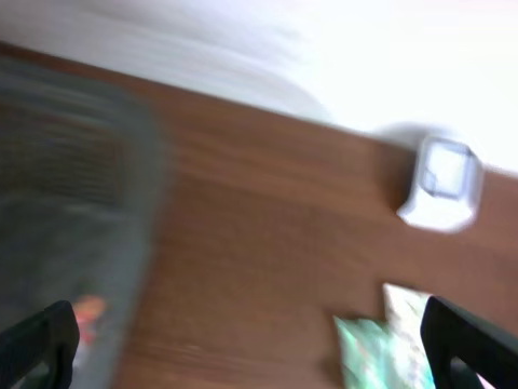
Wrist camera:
find the forward offset of the grey basket at (37, 156) from the fingertips along the tool axis
[a] 18.3 centimeters
[b] 29.0 centimeters

b

Could you tell me how far to the left or right the grey basket at (37, 156) is from the fingers?
[a] right 23.6 centimeters
[b] left 23.6 centimeters

b

